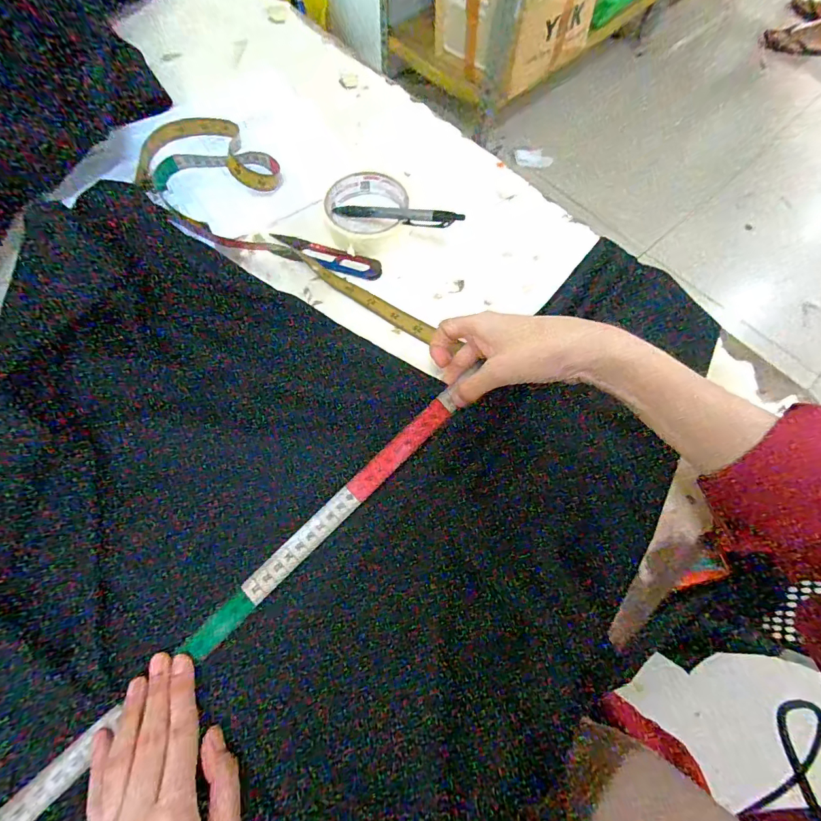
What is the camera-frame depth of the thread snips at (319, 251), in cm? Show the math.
Opposite edges: (273, 237), (381, 266)
Actual span parallel to the image plane ≈ 10.8 cm
Apparent span = √((381 − 273)² + (266 − 237)²) = 112 px
Focal length ≈ 440 px
Depth = focal length × actual span ÷ apparent span = 440 × 10.8 ÷ 112 = 42.4 cm
